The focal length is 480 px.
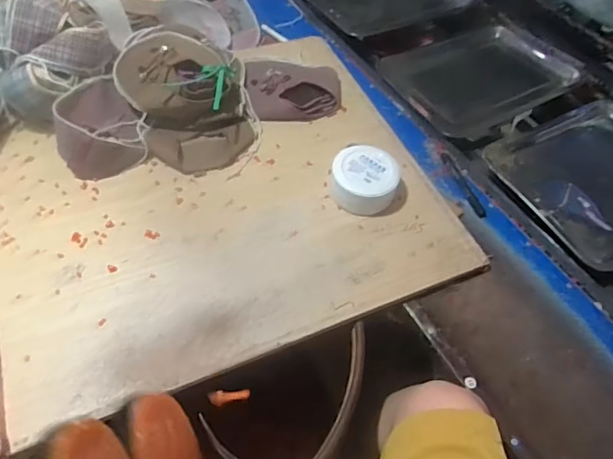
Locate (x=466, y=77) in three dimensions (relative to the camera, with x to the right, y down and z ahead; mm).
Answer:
(327, -311, 964)

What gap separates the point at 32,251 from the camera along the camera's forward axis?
2.196 ft

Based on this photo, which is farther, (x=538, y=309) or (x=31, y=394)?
(x=538, y=309)

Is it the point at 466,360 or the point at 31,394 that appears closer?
the point at 31,394

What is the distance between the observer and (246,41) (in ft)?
3.360

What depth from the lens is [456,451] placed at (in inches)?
20.23

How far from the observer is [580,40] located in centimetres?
106.2

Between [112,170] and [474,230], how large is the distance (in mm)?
584

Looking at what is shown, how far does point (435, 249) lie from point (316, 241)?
17.7 cm

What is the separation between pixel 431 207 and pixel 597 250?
235mm

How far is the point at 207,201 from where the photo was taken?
2.423ft

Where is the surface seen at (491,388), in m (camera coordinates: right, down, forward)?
(0.236, 0.201, 0.616)

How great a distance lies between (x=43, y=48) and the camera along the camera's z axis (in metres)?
0.739

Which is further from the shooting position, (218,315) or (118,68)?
(118,68)

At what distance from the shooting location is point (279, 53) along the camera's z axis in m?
0.985

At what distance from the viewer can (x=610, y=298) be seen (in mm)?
705

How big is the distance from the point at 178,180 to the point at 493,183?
52.5 centimetres

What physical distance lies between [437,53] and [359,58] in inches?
6.79

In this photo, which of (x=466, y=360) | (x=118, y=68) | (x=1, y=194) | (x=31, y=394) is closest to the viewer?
(x=31, y=394)

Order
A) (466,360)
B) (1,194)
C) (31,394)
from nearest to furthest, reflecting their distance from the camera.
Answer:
(31,394) → (466,360) → (1,194)

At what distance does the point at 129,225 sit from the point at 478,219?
1.790ft

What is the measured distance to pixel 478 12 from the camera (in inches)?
43.49

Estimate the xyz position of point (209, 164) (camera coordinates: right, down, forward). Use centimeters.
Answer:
(-15.8, -10.7, 77.7)
